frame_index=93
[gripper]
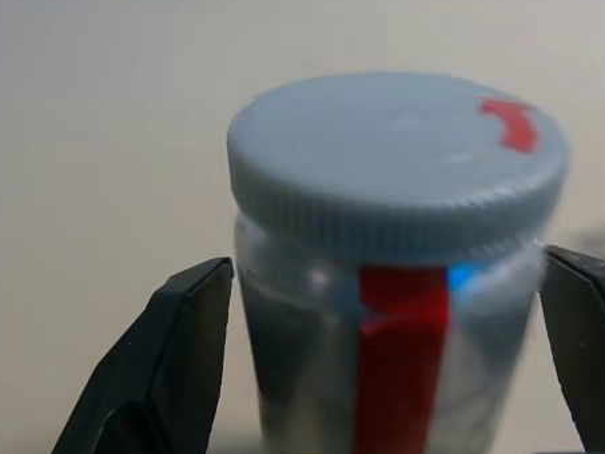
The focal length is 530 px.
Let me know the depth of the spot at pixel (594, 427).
I'd estimate 0.088 meters.
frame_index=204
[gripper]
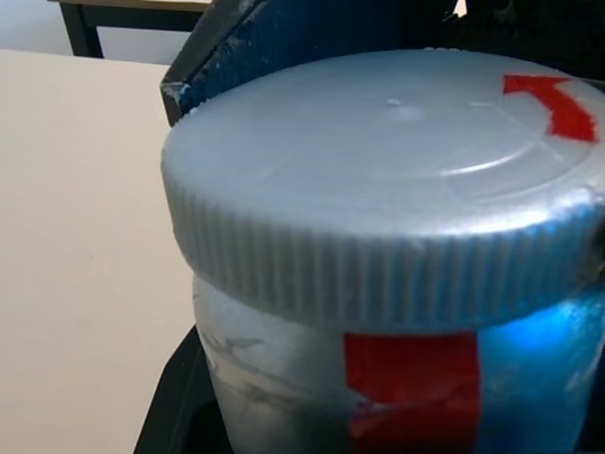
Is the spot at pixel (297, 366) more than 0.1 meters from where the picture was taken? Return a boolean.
false
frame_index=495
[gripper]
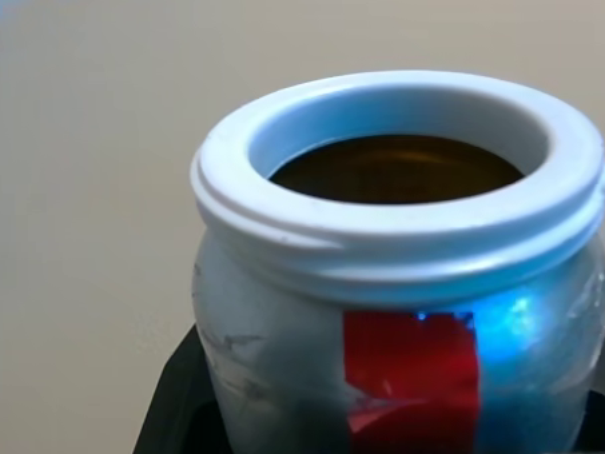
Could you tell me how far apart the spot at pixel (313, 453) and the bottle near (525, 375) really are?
Around 0.029 meters, point to point.
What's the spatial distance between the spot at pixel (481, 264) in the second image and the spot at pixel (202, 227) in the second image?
The distance is about 0.033 meters.
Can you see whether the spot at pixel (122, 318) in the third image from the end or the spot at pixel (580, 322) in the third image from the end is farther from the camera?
I'd go with the spot at pixel (122, 318) in the third image from the end.
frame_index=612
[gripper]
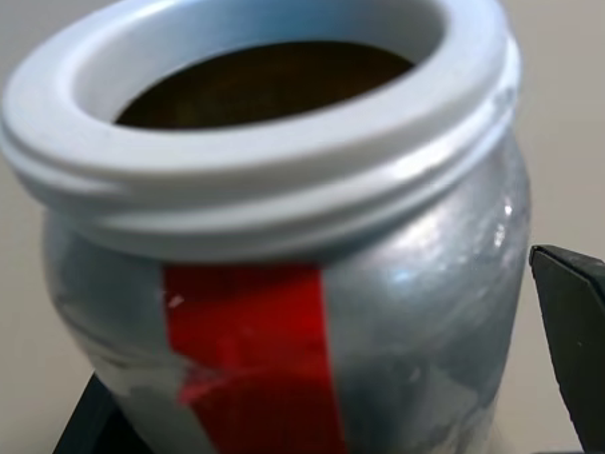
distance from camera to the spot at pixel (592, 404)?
That's 0.087 meters.
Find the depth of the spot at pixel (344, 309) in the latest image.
Around 0.060 meters.
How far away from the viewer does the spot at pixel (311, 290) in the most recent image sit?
About 0.060 meters.
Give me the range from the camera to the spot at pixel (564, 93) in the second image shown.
0.077 meters.
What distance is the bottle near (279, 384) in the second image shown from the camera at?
Its depth is about 0.068 meters.
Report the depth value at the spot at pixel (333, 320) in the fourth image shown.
Looks like 0.060 meters.
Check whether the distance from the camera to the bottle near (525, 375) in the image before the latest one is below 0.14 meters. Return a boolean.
true
